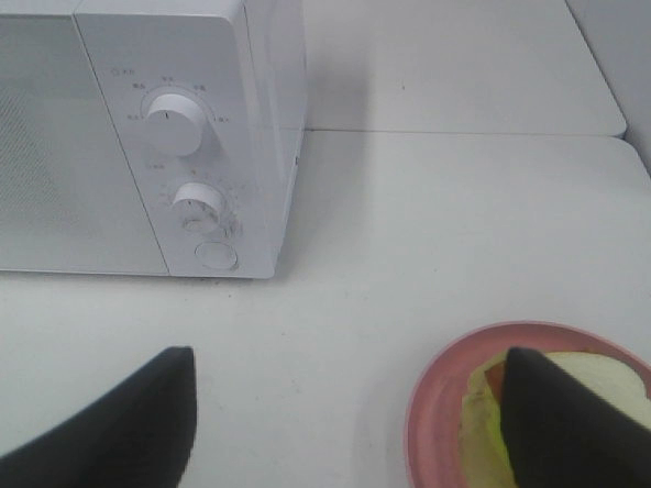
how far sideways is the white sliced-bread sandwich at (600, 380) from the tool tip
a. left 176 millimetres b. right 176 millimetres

b

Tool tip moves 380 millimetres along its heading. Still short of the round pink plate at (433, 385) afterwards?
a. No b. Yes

a

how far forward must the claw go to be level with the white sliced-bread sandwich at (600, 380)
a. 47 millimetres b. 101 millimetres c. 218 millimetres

c

